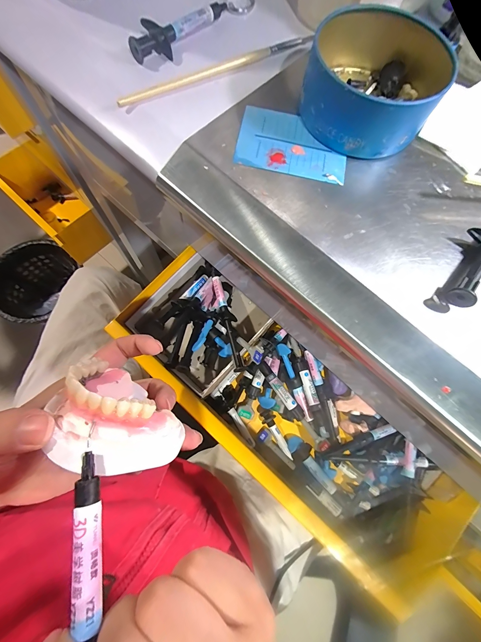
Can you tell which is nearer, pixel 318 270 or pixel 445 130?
pixel 318 270

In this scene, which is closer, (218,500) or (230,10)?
(230,10)

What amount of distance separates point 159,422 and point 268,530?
0.948ft

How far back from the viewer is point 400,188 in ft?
0.64

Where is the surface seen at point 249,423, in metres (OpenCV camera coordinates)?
(0.010, 0.128, 0.322)

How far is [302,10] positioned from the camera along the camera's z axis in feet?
0.81

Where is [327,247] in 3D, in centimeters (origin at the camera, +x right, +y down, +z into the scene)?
(5.8, -4.9, 17.7)

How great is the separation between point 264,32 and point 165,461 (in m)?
0.38

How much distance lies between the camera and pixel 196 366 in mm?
332

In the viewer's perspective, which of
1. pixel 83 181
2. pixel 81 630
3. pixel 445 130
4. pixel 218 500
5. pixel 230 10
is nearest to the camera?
pixel 81 630

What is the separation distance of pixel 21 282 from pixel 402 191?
103.2 cm

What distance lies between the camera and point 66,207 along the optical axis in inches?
29.56

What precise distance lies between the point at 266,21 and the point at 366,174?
0.657 ft

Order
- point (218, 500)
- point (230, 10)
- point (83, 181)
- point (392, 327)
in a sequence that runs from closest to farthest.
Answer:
point (392, 327)
point (230, 10)
point (218, 500)
point (83, 181)

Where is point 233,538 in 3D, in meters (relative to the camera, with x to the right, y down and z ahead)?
(-0.009, 0.248, 0.293)

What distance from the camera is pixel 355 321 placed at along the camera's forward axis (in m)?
0.17

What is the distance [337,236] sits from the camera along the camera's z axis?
0.593ft

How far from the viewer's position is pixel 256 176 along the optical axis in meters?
0.19

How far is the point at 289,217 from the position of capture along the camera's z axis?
7.17 inches

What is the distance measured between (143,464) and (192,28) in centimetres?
33.5

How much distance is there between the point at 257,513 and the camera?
1.116 ft

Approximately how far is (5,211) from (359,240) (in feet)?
4.50

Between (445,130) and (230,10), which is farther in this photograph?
(230,10)
